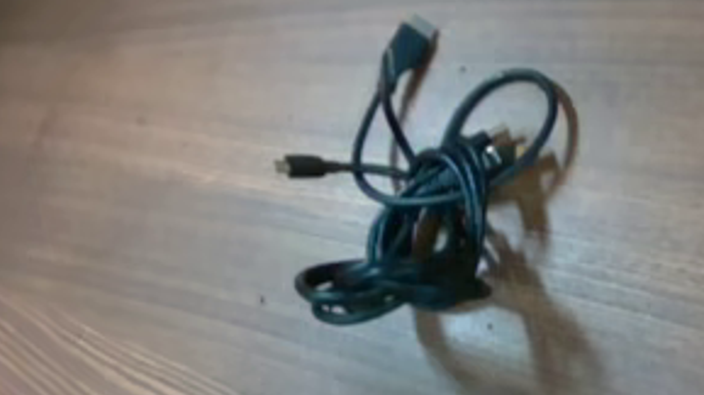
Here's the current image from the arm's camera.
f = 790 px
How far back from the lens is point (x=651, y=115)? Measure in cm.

About 38.2 centimetres

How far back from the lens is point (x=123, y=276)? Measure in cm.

About 59.9 centimetres

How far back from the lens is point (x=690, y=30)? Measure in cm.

About 38.6 centimetres

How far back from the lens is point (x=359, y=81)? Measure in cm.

About 52.5 centimetres

